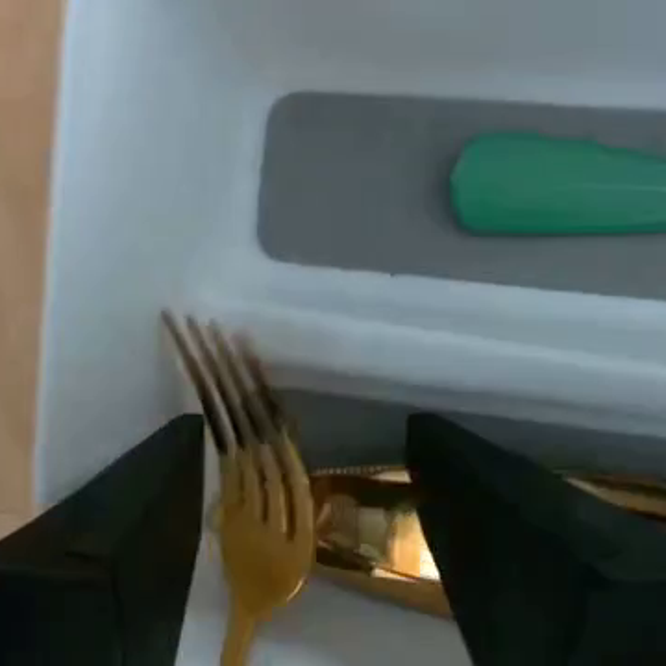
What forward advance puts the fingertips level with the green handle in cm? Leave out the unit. 0.7
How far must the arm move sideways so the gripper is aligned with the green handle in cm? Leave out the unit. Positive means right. +5.8
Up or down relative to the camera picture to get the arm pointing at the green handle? up
